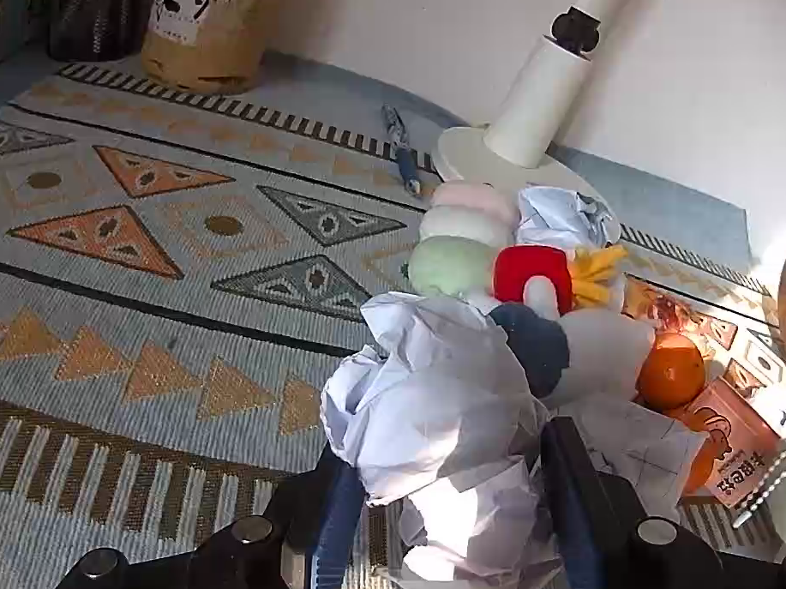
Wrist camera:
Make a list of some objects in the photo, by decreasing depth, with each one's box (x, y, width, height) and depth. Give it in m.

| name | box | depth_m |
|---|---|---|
| blue pen | [382, 105, 40, 92] | 0.349 |
| orange fruit | [637, 334, 68, 78] | 0.234 |
| orange snack box | [667, 379, 113, 129] | 0.217 |
| colorful plush toy | [490, 302, 164, 104] | 0.199 |

